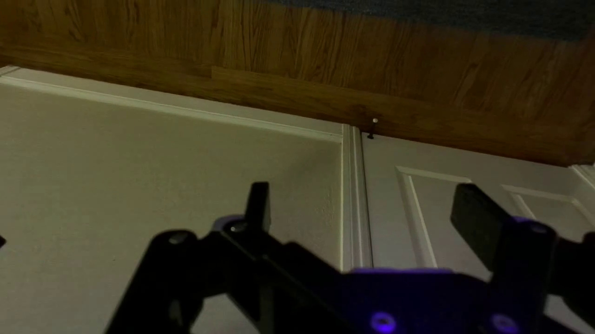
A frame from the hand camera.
Q1. How far from the camera would you say point (289, 165) is?
A1. 1047 millimetres

Q2. Need depth of point (95, 234) from the camera.
A2. 719 millimetres

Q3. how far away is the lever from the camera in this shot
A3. Not visible

Q4. Please report the distance between the lens and the small doorstop.
A4. 1302 millimetres

